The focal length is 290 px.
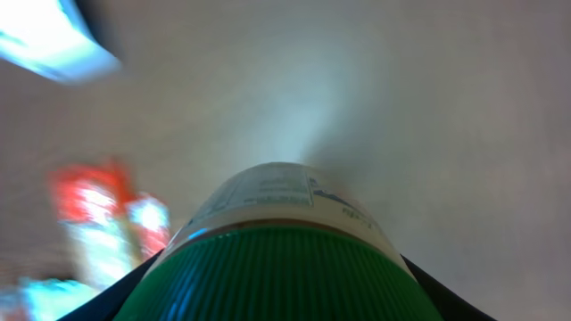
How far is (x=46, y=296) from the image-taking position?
392 mm

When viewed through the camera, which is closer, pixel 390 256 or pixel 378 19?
pixel 390 256

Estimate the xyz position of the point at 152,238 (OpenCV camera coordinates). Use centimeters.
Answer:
(-16.9, 10.3, 37.3)

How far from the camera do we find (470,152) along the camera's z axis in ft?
1.061

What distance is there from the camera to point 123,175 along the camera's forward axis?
0.379 meters

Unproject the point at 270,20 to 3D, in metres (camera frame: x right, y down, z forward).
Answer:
(-0.015, -0.170, 0.355)

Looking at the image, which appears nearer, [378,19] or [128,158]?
[378,19]

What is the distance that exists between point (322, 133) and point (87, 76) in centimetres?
32.4

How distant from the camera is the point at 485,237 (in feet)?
1.052

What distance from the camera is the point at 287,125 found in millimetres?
351

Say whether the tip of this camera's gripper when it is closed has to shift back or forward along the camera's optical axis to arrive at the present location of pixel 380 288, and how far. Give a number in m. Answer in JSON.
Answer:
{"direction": "back", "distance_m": 0.038}

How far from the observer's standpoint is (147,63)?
0.376 m

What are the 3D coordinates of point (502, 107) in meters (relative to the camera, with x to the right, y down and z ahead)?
(0.245, -0.058, 0.320)

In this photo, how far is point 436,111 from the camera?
32.9 cm

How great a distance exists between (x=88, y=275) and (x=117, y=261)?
0.155 feet

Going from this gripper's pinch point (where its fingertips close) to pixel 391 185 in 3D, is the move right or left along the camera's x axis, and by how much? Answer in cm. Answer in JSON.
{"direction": "right", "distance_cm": 12.6}

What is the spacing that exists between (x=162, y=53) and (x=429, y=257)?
411 mm

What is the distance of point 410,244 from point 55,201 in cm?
46.3

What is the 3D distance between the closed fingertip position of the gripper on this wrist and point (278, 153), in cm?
26.1

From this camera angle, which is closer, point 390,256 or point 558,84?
point 390,256

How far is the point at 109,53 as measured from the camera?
0.371 metres

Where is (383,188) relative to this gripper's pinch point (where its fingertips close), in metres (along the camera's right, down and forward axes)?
(0.117, -0.001, 0.241)

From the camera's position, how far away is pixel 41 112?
0.396 m

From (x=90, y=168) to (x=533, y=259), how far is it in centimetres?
54.6

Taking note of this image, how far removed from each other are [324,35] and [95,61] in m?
0.289
